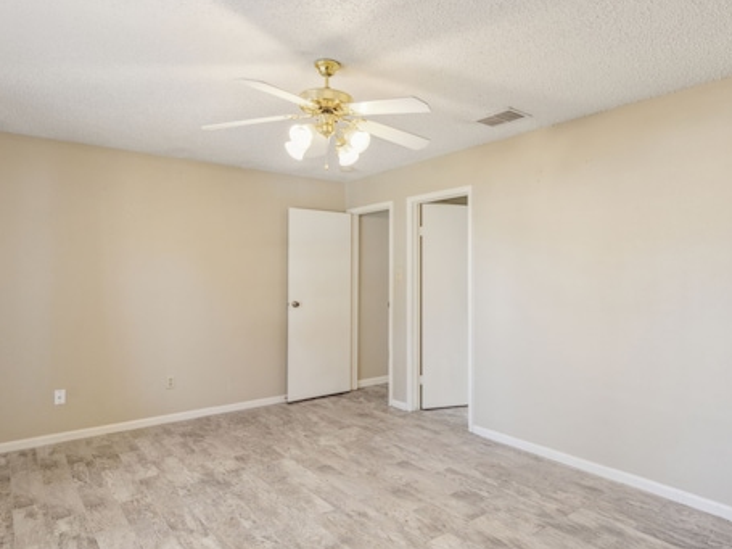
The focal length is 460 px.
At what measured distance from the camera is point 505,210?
141 inches

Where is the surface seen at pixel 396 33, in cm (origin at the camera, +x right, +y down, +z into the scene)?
(15, -107, 208)

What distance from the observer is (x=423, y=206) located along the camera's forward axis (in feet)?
14.8

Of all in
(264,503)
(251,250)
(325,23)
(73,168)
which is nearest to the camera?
(325,23)

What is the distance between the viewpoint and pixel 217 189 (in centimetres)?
464

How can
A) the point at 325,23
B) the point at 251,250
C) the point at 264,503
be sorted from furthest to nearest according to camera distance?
the point at 251,250 → the point at 264,503 → the point at 325,23

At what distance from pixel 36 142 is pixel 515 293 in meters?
3.88

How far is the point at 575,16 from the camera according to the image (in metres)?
1.88

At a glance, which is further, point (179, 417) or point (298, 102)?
point (179, 417)

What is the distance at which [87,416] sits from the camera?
4.04 m

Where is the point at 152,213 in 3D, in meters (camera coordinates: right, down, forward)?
(-1.85, -0.53, 4.33)

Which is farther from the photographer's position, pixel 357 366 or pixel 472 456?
pixel 357 366

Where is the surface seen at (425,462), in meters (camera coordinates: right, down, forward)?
(0.43, 1.33, 3.23)

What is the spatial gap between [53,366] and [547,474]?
380 cm

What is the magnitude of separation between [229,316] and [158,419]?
1.07m

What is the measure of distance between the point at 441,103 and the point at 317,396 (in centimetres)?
336

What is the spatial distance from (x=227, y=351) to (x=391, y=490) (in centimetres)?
244

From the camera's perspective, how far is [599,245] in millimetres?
2930

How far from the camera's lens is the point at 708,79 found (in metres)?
2.37

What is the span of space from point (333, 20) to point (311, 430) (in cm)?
316

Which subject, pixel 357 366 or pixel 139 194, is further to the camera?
pixel 357 366

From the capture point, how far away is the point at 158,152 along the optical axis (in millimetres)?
4252

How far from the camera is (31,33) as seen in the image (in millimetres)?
2282
